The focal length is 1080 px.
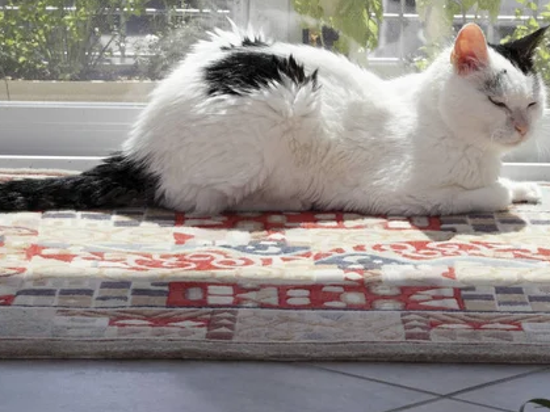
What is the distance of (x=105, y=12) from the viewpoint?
3417mm

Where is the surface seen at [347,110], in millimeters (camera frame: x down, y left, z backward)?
(-251, -190, -2858)

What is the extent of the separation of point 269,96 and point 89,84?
0.94 meters

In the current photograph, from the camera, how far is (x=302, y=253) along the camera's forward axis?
7.81 feet

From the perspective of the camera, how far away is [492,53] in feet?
9.04

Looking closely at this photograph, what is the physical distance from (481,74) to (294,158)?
51 centimetres

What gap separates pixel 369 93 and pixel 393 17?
59 cm

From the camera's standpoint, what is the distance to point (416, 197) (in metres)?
2.78

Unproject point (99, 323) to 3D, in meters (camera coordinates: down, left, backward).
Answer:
(0.20, 0.30, -1.86)

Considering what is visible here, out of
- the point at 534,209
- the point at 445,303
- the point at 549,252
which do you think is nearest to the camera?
the point at 445,303

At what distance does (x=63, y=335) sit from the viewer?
1789 millimetres

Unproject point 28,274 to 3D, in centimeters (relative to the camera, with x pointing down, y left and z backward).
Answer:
(14, 49, -214)

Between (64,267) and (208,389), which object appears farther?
(64,267)

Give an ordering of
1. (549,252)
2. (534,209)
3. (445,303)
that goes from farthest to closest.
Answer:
1. (534,209)
2. (549,252)
3. (445,303)

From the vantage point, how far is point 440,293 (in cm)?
206

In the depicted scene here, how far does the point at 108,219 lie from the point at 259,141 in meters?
0.43

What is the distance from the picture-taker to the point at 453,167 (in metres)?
2.79

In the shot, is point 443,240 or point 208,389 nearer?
point 208,389

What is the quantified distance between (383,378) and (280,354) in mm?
174

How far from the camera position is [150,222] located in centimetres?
271

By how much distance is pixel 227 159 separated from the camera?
2718 mm

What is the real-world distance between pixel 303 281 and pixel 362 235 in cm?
47

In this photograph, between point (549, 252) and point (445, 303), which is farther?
point (549, 252)
